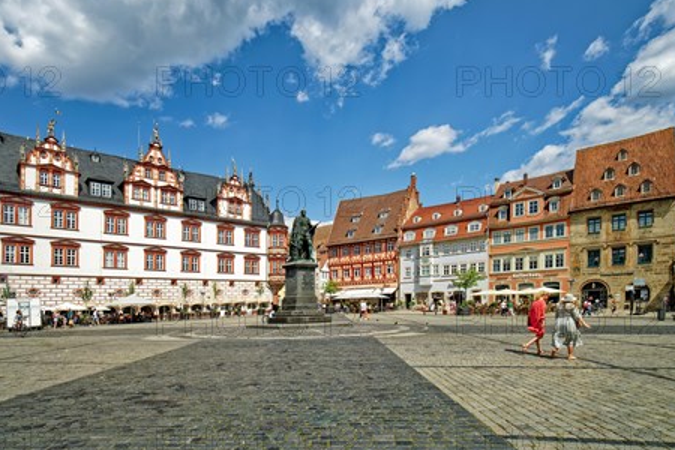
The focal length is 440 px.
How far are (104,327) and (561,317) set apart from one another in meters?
28.2

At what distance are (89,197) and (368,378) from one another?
35.9 m

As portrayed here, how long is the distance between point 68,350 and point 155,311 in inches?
1019

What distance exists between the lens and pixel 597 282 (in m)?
39.1

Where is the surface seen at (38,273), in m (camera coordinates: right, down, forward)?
(-23.24, 3.79, 32.19)

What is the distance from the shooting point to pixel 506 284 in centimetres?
4374

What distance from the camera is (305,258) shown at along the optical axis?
2140 centimetres

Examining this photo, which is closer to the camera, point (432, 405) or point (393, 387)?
point (432, 405)

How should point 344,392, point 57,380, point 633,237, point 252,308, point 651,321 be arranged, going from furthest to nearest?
point 252,308 → point 633,237 → point 651,321 → point 57,380 → point 344,392

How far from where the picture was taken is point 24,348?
1500 centimetres

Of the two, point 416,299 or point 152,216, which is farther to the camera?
point 416,299

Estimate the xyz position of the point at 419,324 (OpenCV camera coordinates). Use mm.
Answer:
(4489, 5591, 24665)

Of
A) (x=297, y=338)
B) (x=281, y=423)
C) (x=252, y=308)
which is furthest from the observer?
(x=252, y=308)

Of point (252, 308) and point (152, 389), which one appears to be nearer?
point (152, 389)

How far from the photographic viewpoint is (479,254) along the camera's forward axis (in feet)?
151

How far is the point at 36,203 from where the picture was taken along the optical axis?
3280 centimetres

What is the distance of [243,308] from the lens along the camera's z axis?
45111 mm

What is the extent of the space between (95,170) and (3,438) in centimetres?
3891

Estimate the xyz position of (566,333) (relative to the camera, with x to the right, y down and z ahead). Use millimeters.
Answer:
(5345, 2580, 10694)

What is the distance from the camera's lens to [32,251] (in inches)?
1258

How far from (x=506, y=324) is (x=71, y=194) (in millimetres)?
33994

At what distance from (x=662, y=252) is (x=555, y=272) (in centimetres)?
769

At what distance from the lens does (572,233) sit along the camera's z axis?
134 ft
